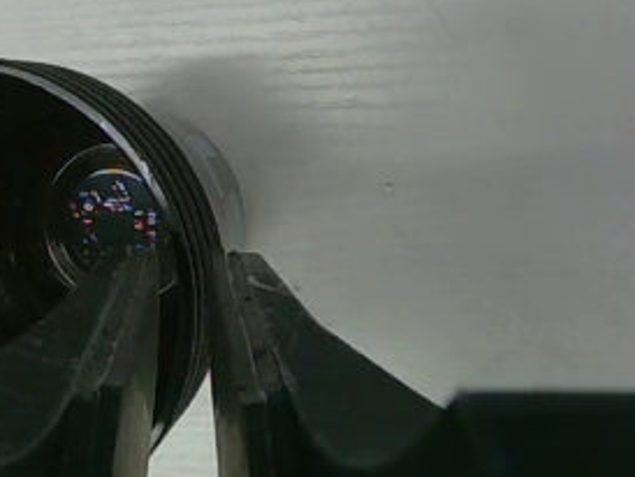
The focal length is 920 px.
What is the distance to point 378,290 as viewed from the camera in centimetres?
27.3

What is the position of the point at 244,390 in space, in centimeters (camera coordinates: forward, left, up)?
(9.1, 0.7, -1.4)

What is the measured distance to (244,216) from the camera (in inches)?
10.59

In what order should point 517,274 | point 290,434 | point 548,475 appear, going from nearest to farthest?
point 548,475 < point 290,434 < point 517,274

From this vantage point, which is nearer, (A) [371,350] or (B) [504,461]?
(B) [504,461]

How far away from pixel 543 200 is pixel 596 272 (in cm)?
2.4

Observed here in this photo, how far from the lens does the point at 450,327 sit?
27.3cm

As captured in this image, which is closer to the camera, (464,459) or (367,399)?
(464,459)

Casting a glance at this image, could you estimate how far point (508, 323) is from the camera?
0.271m

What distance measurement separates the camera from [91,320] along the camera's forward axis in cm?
10.6

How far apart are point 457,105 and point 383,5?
3.5 centimetres

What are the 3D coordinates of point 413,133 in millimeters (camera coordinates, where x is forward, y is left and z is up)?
(264, -27, 30)

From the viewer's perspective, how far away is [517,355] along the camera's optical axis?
0.272 metres

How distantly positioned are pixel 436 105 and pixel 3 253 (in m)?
0.126

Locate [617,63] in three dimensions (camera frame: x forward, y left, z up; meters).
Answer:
(0.255, -0.080, 0.048)

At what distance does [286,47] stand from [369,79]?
2.6 cm

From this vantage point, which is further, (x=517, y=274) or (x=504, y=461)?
(x=517, y=274)

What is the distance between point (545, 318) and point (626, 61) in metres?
0.074

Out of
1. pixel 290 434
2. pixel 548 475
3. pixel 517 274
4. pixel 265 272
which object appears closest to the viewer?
pixel 548 475

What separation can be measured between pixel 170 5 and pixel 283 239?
3.05 inches

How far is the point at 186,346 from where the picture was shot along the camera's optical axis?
0.502 ft

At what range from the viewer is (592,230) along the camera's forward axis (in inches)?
10.40

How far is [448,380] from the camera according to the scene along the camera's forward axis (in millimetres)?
275
